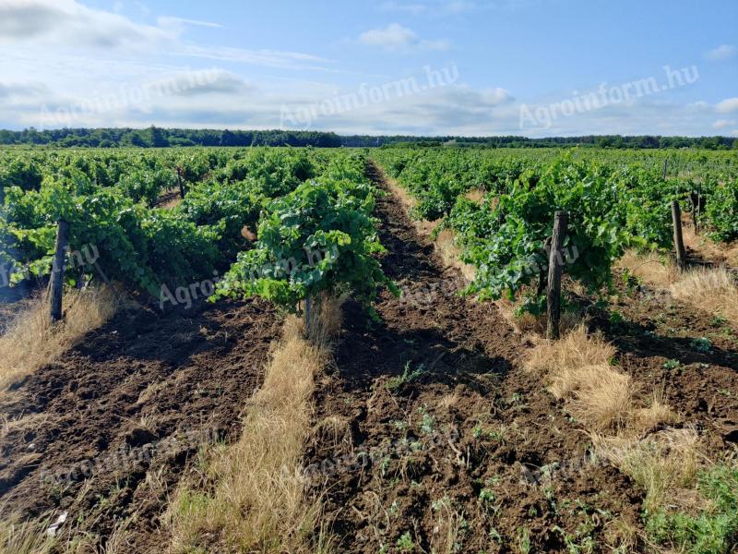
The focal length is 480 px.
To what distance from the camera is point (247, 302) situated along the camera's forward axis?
7848 millimetres

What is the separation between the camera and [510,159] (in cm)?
2153

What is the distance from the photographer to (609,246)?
5.56 m

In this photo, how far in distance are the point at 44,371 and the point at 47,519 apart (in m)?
2.60

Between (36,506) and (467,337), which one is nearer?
(36,506)

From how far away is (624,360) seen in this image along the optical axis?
5250 mm

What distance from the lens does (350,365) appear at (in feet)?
18.3

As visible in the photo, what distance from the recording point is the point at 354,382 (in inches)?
203

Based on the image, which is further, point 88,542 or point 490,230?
point 490,230

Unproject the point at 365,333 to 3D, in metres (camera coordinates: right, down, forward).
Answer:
(-0.04, 0.77, 6.49)

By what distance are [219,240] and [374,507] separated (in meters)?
7.77

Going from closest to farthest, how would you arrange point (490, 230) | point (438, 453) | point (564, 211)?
point (438, 453), point (564, 211), point (490, 230)

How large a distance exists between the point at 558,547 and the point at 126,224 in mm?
7324

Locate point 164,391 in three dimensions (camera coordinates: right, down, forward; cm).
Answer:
(-216, 121, 507)

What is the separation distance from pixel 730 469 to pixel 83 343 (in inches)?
269

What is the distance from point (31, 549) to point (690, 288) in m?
8.38

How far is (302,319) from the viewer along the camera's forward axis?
6559 mm

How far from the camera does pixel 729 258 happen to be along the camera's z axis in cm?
1000

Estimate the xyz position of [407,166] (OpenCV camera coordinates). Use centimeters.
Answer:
(220, -634, 2759)

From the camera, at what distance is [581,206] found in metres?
5.89

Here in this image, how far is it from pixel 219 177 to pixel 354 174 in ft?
28.2

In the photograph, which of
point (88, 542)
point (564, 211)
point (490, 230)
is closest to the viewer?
point (88, 542)

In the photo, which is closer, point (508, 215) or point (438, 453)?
point (438, 453)
